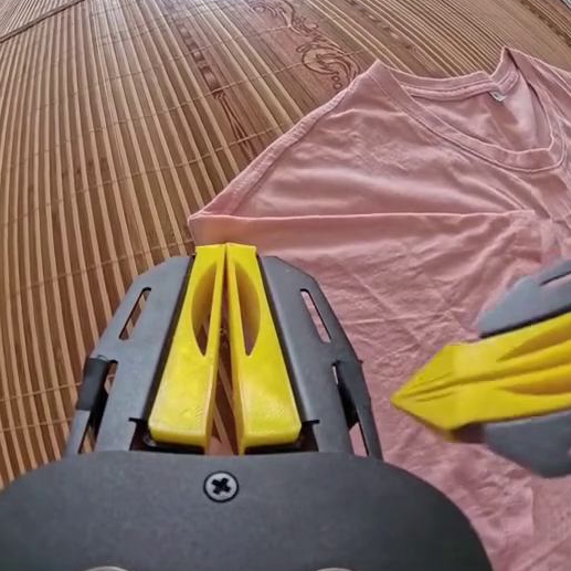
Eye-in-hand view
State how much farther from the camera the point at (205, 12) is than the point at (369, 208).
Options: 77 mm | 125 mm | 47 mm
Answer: 77 mm
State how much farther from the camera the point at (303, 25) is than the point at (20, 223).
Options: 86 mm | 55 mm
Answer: 86 mm
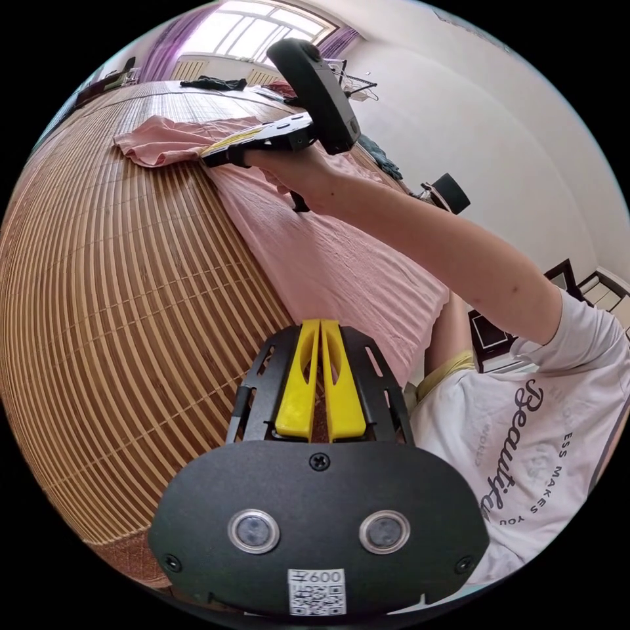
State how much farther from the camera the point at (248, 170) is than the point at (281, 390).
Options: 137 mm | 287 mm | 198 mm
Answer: 198 mm
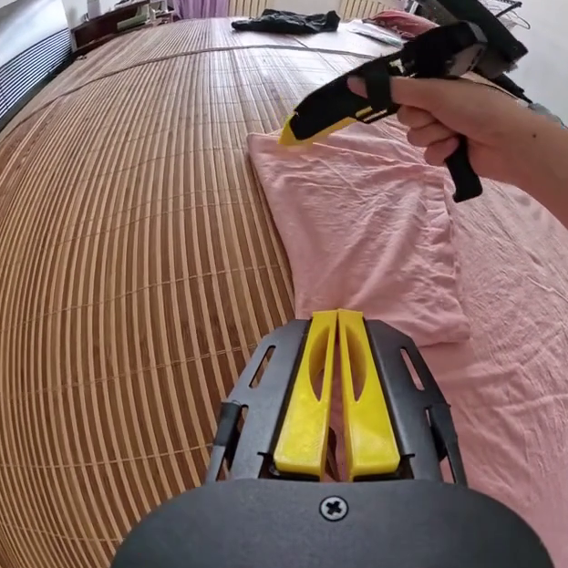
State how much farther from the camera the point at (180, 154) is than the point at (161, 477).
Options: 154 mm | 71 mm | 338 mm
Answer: 154 mm
